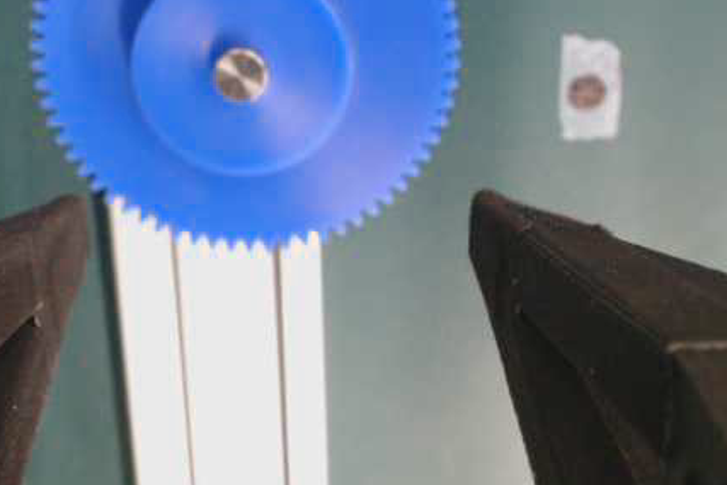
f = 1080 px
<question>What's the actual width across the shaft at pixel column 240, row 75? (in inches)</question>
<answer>0.5 inches</answer>
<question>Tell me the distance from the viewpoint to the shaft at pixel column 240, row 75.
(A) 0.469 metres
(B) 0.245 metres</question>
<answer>B</answer>
